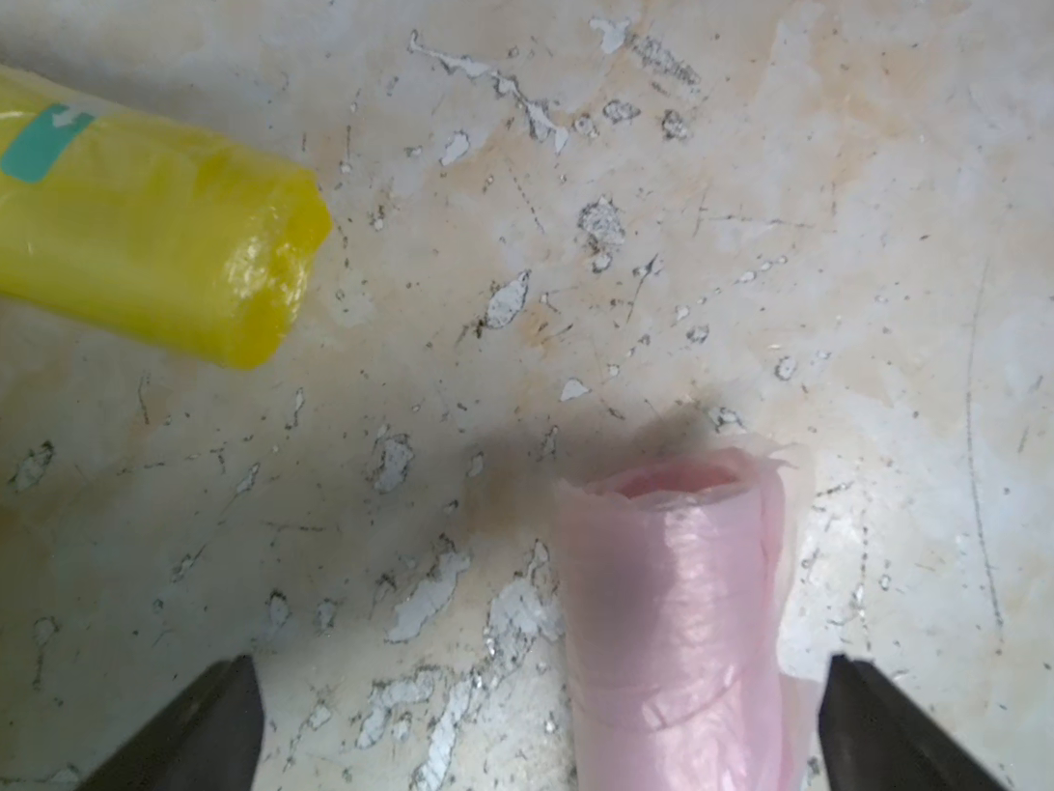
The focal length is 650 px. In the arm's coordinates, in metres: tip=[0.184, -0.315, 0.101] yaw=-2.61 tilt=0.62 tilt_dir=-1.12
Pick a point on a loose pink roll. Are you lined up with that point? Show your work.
Loose pink roll: pixel (676, 647)
Going straight down, the gripper lands at: (534, 567)
Gap right in the image ≈ 0.028 m
Gap up in the image ≈ -0.007 m
Image right, in the arm's axes = (cos(yaw), sin(yaw)) = (cos(-2.61), sin(-2.61)) = (-0.862, -0.507)
Image up, in the arm's axes = (-sin(yaw), cos(yaw)) = (0.507, -0.862)
Move = gap right × image right + gap up × image up = 0.028 × (-0.862, -0.507) + (-0.007) × (0.507, -0.862) = (-0.028, -0.008) m
Goal = tip + move = (0.184, -0.315) + (-0.028, -0.008) = (0.156, -0.323) m
Length of the move = √((-0.028)² + (-0.008)²) = 0.029 m
Lined up (within 0.02 m)? 0.029 ≥ 0.02, so no
